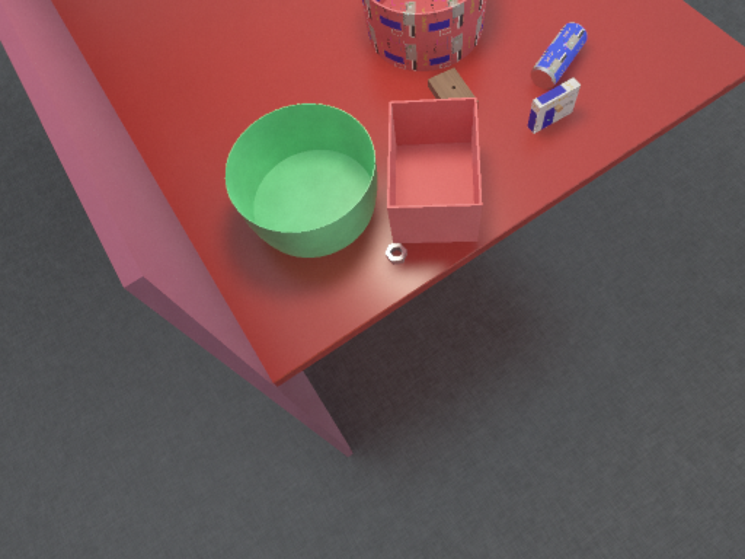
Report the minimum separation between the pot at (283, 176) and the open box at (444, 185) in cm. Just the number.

2.2

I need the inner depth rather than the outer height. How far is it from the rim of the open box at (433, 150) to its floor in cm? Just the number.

12.2

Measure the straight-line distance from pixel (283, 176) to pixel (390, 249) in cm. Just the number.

27.0

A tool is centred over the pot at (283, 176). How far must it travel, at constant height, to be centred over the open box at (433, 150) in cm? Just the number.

22.5

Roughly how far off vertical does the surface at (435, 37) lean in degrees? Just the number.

2

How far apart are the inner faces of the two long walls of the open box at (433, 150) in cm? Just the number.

14.2

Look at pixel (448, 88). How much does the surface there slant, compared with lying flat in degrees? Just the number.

1

